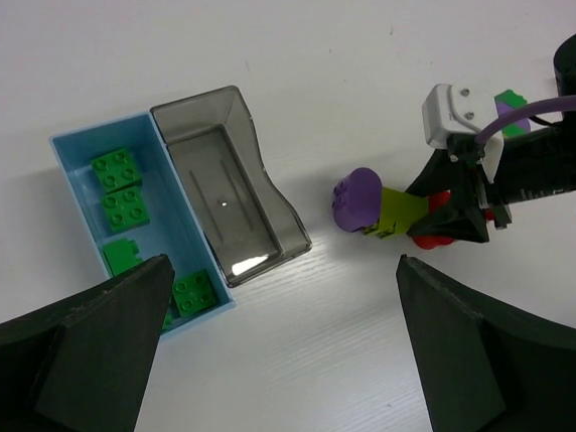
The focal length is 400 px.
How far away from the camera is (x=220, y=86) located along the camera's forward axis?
0.414 meters

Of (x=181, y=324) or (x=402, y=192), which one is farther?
(x=402, y=192)

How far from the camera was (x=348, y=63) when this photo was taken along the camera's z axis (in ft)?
1.543

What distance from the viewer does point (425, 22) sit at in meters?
0.526

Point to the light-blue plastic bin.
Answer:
(67, 171)

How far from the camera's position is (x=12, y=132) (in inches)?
13.61

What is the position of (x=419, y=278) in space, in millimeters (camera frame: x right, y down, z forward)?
(41, 19, 122)

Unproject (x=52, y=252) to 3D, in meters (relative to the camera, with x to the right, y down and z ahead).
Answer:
(-0.196, 0.030, 0.333)

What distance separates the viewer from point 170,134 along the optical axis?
376 mm

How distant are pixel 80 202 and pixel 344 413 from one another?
295 mm

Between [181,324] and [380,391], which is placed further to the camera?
[380,391]

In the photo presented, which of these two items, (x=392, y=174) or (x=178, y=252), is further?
(x=392, y=174)

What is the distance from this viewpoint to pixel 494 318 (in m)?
0.083

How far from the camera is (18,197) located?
0.335 metres

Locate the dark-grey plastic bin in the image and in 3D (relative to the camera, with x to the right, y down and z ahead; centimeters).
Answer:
[277, 217], at (-1.0, 0.1, 39.7)

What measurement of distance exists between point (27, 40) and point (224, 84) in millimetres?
180

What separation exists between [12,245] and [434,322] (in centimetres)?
34.3

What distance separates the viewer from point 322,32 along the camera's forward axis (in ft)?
1.542

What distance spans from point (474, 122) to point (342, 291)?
208 millimetres
